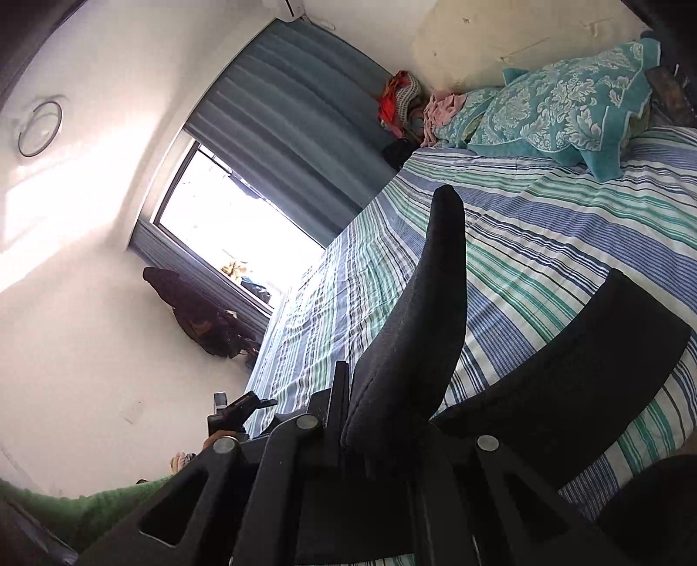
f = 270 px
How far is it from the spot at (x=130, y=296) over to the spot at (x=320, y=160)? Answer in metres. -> 2.32 m
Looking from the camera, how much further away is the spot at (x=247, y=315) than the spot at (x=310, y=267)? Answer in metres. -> 0.97 m
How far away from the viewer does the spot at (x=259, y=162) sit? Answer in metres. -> 2.16 m
